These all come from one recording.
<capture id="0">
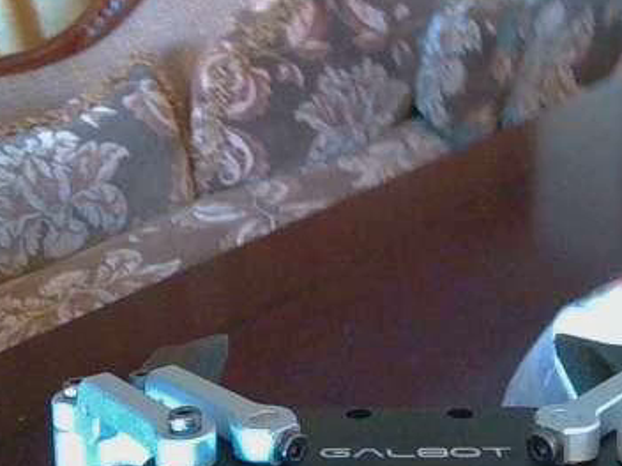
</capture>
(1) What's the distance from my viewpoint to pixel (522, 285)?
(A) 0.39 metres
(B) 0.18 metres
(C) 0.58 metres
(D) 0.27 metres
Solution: (A)
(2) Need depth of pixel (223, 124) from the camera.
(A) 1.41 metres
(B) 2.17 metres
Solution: (A)
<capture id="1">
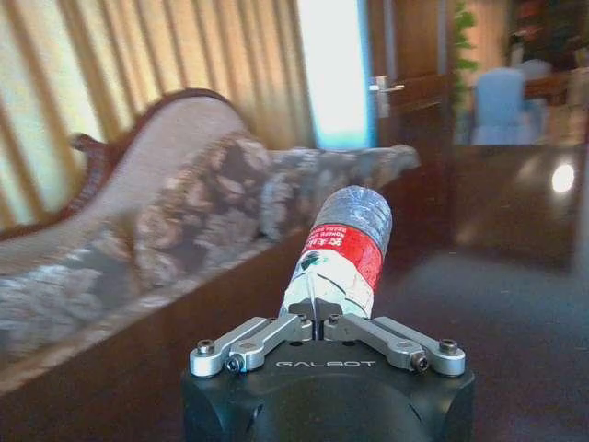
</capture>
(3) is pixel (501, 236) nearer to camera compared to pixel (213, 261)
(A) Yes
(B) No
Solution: (A)
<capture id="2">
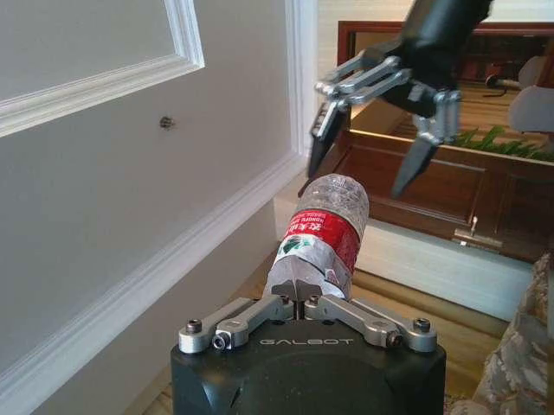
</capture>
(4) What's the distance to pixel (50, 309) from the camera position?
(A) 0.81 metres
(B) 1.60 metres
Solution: (B)
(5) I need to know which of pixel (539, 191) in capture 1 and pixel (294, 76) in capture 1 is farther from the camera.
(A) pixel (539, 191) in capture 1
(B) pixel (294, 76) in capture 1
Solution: (B)
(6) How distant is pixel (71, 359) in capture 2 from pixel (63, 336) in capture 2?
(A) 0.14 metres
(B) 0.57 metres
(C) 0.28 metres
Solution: (A)
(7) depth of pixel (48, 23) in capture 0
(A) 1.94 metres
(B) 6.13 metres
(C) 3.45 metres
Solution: (A)
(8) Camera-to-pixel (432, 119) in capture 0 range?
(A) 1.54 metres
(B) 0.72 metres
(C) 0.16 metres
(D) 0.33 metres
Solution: (A)
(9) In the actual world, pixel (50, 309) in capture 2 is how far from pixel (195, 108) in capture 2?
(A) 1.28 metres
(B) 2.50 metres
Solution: (A)
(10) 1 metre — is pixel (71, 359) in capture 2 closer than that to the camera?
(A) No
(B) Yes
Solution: (A)
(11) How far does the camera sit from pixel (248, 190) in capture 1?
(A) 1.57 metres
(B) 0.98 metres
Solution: (A)
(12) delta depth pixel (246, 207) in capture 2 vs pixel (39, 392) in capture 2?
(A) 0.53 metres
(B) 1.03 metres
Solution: (B)
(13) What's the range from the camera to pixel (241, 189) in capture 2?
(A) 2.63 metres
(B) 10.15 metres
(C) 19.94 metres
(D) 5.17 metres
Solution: (A)
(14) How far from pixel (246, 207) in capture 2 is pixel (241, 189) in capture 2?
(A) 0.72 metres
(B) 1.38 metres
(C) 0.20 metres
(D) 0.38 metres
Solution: (C)
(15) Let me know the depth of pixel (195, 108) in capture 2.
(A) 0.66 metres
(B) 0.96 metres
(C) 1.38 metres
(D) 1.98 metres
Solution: (D)
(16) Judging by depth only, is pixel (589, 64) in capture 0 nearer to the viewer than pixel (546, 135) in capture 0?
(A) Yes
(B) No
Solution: (B)
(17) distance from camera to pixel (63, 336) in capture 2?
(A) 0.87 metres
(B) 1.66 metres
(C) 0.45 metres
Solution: (B)
